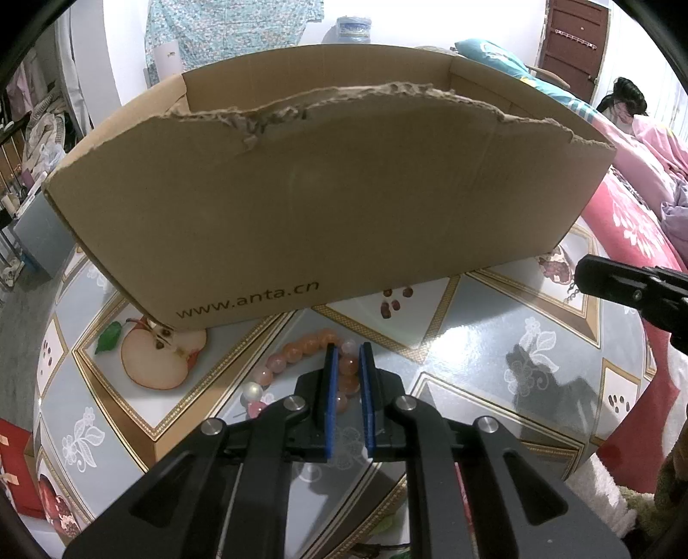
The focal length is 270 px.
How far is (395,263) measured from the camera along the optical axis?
0.130m

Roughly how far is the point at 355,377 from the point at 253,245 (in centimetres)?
7.5

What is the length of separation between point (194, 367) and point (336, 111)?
0.445ft

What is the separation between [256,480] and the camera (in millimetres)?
49

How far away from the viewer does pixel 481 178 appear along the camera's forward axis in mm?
91

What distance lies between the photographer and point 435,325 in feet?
0.459

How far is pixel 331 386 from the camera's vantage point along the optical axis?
3.53 inches

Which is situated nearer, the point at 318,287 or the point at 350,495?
the point at 350,495

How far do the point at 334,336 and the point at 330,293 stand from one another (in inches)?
0.90

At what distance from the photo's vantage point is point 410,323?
14.1cm

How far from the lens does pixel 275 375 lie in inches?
4.85

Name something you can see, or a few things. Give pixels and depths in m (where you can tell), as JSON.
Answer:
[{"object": "red box", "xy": [13, 465]}, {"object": "open cardboard box", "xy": [327, 207], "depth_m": 0.087}, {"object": "person", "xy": [624, 97]}]

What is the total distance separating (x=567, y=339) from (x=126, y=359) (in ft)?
0.962

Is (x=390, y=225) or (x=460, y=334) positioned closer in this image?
(x=390, y=225)

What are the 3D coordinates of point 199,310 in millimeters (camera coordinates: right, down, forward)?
(-73, 10, 119)

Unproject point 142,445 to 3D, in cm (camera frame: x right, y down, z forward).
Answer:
(-11.1, 8.5, 9.4)

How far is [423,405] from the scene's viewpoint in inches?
2.99
